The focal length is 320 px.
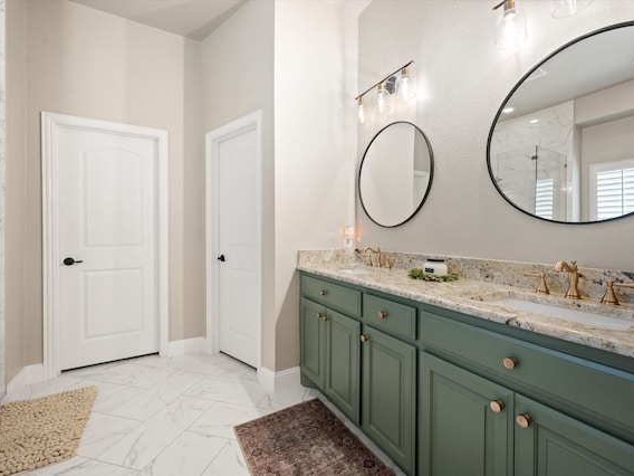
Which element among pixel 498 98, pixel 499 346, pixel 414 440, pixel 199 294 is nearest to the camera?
pixel 499 346

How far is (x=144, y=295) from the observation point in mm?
3093

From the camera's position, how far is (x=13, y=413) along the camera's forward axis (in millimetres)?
2132

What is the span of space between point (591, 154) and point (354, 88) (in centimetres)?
189

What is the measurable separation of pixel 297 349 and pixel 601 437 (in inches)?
77.7

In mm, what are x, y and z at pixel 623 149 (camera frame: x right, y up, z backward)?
(1232, 356, -1236)

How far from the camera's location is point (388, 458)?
1702 mm

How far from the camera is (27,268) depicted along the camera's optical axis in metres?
2.60

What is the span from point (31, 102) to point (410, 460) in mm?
3627

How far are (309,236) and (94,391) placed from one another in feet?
6.52

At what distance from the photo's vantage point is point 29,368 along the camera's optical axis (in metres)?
2.58

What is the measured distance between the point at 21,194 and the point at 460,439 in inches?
131

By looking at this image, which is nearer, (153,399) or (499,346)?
(499,346)

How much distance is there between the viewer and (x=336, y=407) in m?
2.09

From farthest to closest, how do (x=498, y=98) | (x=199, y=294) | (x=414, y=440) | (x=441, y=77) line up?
(x=199, y=294), (x=441, y=77), (x=498, y=98), (x=414, y=440)

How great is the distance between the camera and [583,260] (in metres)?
1.36

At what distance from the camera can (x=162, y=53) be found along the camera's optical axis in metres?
3.12

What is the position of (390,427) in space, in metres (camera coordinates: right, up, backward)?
(0.36, -0.93, -1.54)

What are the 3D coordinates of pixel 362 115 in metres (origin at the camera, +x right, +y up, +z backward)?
(0.37, 0.98, -2.54)

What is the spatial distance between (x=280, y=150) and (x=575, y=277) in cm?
194

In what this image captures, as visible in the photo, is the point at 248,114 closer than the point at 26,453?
No

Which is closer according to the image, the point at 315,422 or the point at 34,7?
the point at 315,422

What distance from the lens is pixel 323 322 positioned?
2.14m
